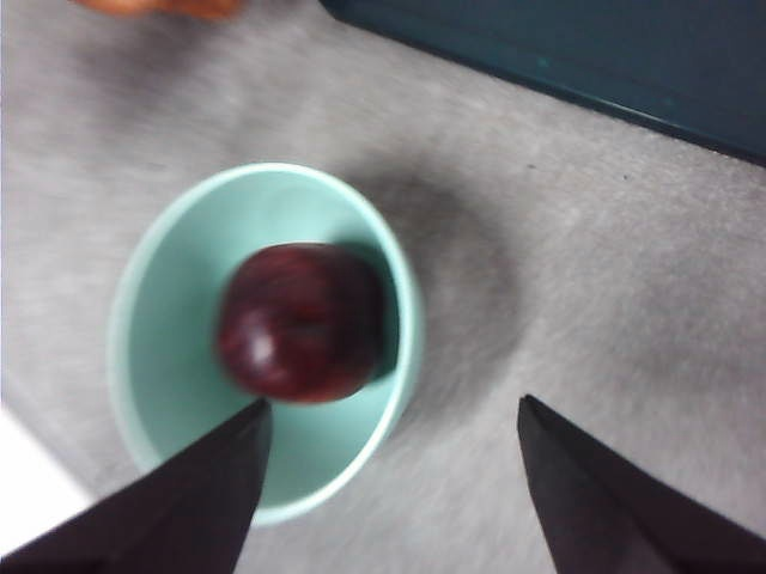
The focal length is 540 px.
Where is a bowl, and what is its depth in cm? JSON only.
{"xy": [160, 305], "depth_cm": 20.1}
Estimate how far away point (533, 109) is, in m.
0.21
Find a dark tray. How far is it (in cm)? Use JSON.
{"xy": [600, 48], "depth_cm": 20.2}
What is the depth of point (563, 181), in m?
0.20
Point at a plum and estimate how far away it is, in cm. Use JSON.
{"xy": [305, 321], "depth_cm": 17.2}
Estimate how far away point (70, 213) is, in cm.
30.9
